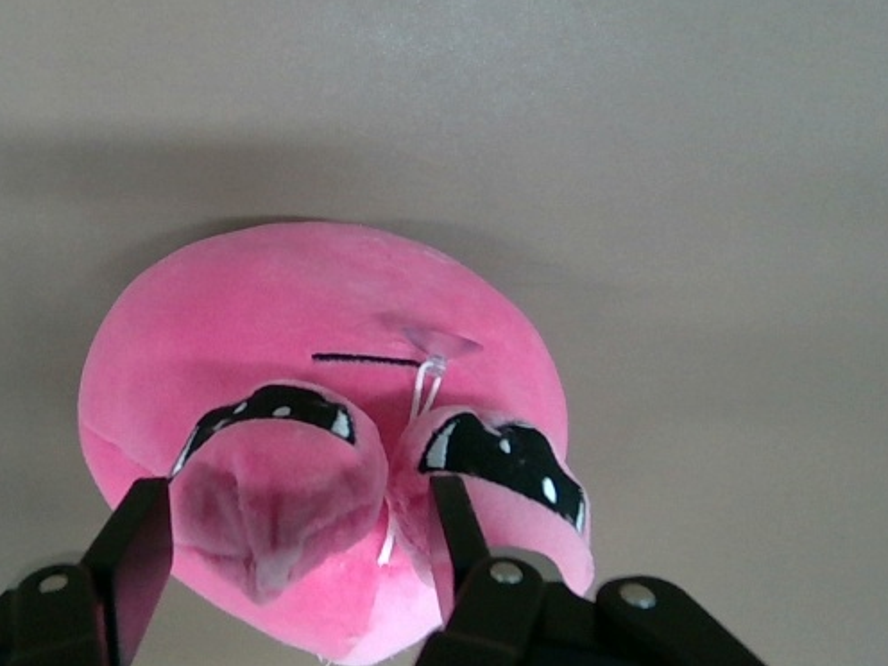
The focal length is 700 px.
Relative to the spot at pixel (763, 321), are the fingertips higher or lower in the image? Lower.
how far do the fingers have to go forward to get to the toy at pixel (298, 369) 4.8 centimeters.
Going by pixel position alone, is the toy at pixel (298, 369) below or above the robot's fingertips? Above.
